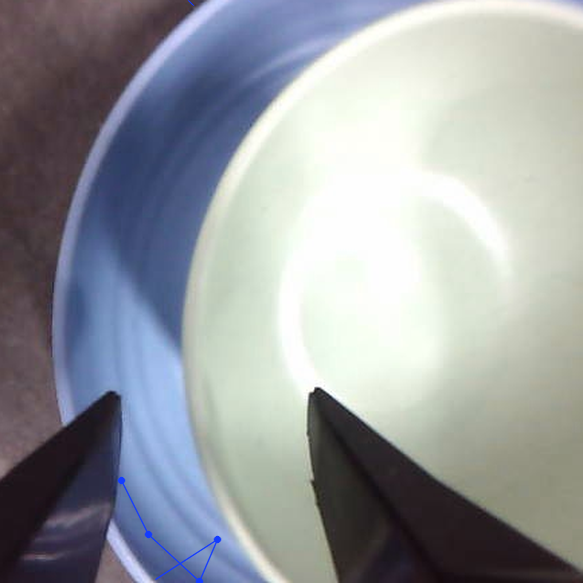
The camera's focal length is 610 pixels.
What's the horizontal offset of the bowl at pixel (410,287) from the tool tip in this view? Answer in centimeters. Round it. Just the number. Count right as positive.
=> 6
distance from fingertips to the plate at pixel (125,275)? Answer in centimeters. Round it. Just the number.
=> 5
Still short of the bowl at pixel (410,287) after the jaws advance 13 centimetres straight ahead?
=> No
